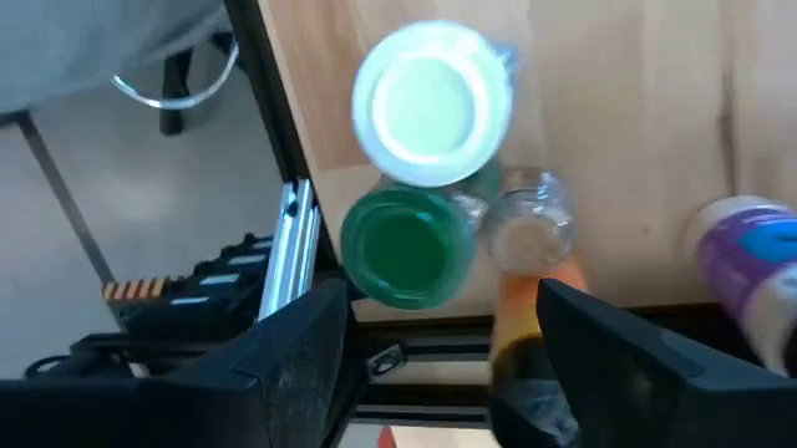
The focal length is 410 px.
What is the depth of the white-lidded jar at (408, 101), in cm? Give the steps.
Actual span ~ 4.6 cm
Endpoints: (352, 98), (511, 109)
Apparent span = sqrt((511 - 352)**2 + (109 - 98)**2) = 159 px
Distance from the camera = focal length * actual span / apparent span = 410 * 4.6 / 159 = 11.9 cm
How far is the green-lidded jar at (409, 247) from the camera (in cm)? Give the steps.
Actual span ~ 4.5 cm
Endpoints: (342, 237), (472, 257)
Apparent span = sqrt((472 - 342)**2 + (257 - 237)**2) = 132 px
Distance from the camera = focal length * actual span / apparent span = 410 * 4.5 / 132 = 14.0 cm
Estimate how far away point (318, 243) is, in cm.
26.9
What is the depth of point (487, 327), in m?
0.257
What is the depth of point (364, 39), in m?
0.216
